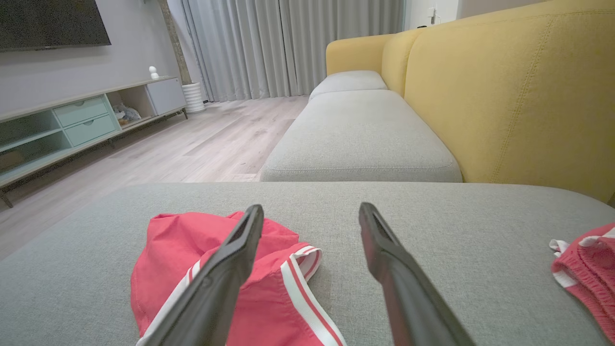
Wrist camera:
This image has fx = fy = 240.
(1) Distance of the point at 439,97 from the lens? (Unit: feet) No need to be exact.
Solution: 3
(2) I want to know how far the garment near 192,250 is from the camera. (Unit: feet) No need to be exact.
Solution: 1
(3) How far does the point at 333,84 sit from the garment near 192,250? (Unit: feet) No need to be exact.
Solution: 6
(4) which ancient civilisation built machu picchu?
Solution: machu picchu was built by the inca.
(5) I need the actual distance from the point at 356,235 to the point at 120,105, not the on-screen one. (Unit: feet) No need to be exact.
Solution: 10
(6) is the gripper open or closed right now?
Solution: the gripper is open, with a gap between its two fingers.
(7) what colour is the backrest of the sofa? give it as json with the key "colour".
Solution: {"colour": "yellow"}
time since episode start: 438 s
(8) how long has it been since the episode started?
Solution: 438 seconds
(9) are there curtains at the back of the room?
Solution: yes, there are long curtains hanging at the back.
